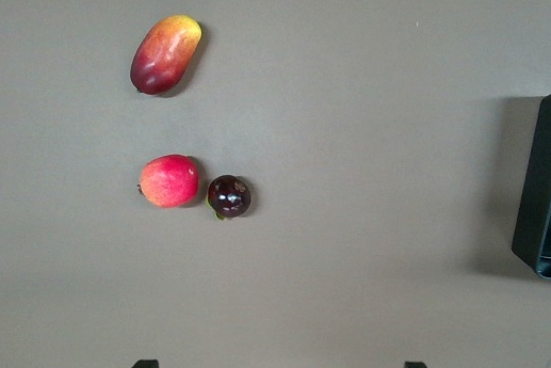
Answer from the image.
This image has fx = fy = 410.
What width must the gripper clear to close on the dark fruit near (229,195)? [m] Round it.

Roughly 0.06 metres

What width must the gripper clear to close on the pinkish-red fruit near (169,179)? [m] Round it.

Roughly 0.08 metres

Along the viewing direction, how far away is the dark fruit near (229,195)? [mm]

Roughly 571 millimetres

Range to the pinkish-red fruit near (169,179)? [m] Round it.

Roughly 0.56 metres

